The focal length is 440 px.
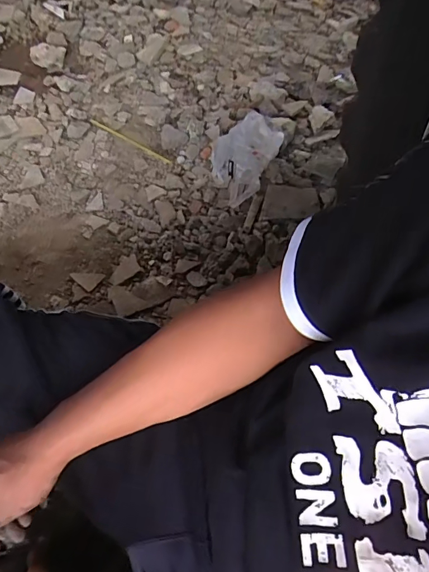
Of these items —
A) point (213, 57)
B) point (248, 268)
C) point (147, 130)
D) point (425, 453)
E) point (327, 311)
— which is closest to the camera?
point (425, 453)

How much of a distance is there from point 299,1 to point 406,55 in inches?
34.81

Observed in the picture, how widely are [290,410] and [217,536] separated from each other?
0.399 feet

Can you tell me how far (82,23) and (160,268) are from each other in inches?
31.16

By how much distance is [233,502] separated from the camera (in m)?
0.349

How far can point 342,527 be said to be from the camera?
0.291 metres

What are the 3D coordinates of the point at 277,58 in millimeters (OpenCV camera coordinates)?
(159, -568, 1098)

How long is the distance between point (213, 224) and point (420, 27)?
0.479 metres

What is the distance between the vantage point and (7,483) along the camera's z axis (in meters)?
0.395

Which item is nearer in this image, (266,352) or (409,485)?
(409,485)

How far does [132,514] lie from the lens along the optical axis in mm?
398

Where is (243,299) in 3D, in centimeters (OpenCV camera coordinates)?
(2.6, 1.2, 38.8)

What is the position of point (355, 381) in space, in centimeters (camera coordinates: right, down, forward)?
(8.7, 5.9, 26.9)

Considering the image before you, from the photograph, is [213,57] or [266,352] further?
[213,57]

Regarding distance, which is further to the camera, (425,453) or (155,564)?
(155,564)

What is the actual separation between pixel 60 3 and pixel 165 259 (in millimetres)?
893

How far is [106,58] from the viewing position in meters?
1.096

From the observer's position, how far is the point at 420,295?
21.4 centimetres

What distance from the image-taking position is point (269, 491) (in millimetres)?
329

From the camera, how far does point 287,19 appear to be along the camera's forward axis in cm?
118.1

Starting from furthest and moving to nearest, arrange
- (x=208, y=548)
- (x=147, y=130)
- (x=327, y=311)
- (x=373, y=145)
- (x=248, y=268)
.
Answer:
(x=147, y=130)
(x=248, y=268)
(x=373, y=145)
(x=208, y=548)
(x=327, y=311)

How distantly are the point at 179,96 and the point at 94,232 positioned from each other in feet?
1.373

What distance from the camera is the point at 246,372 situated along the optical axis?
402mm
